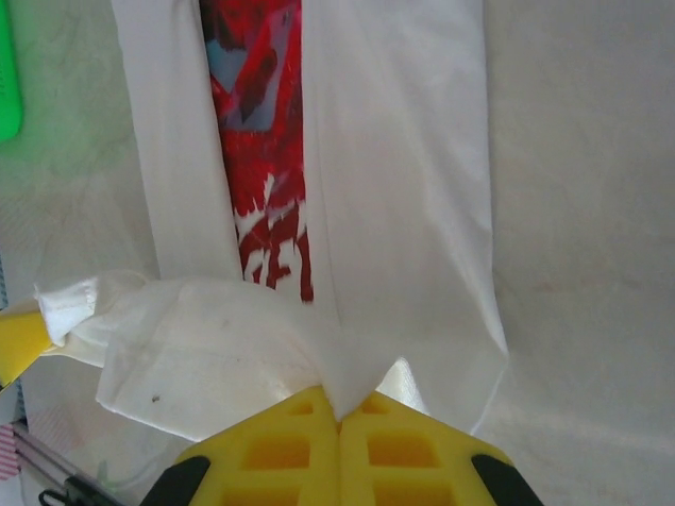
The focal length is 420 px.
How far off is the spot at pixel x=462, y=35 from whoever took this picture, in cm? 17.0 cm.
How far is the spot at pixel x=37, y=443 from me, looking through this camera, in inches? 22.4 in.
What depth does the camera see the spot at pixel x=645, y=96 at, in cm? 13.9 cm.
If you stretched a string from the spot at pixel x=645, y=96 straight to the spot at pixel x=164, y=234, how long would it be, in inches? 11.5 in.
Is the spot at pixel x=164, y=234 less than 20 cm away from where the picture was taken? No.
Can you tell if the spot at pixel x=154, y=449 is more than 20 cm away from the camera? Yes.
